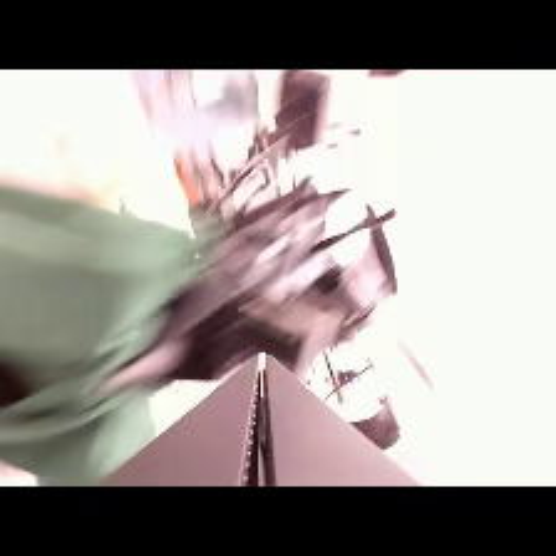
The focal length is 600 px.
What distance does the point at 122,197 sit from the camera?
833mm
